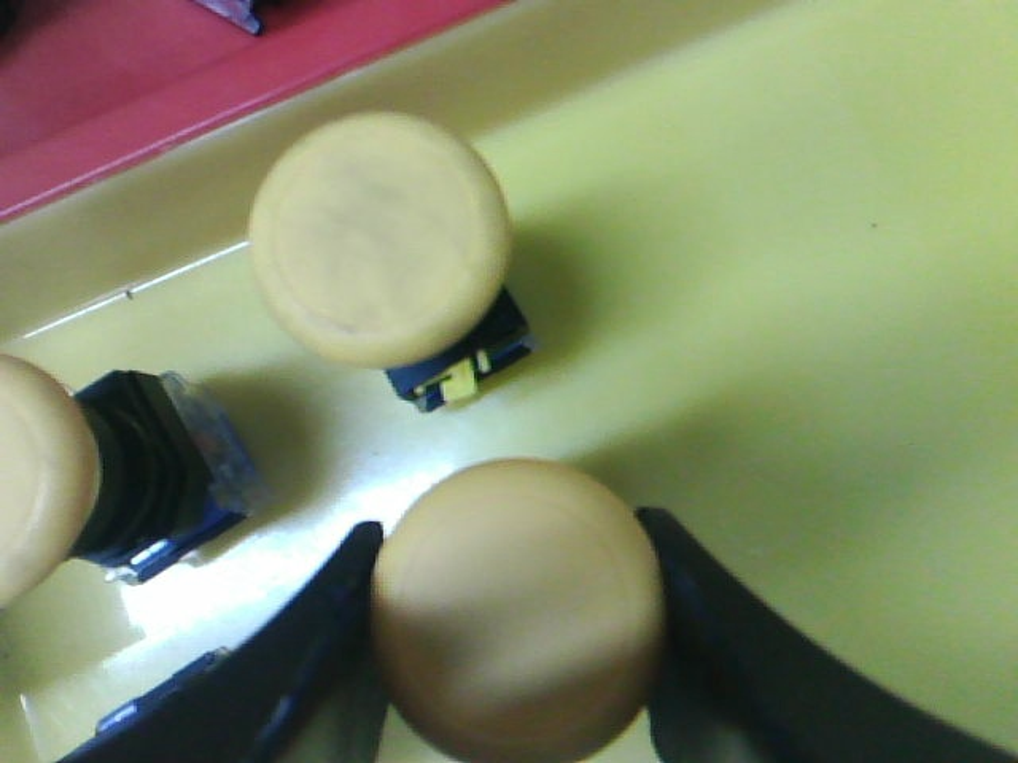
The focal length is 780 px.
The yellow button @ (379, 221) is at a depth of 112 millimetres.
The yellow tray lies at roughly 185 millimetres from the camera.
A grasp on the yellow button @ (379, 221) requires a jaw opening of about 37 millimetres.
